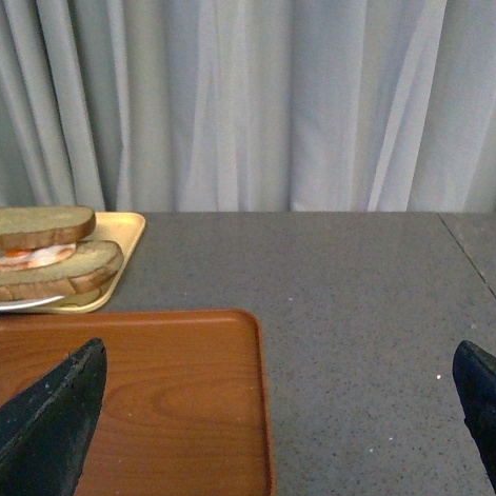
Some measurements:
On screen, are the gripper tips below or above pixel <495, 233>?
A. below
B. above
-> A. below
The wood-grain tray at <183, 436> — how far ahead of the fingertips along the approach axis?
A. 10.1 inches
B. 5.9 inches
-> B. 5.9 inches
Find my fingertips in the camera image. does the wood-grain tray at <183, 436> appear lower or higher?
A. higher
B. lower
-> B. lower
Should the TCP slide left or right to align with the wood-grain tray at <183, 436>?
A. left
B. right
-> A. left
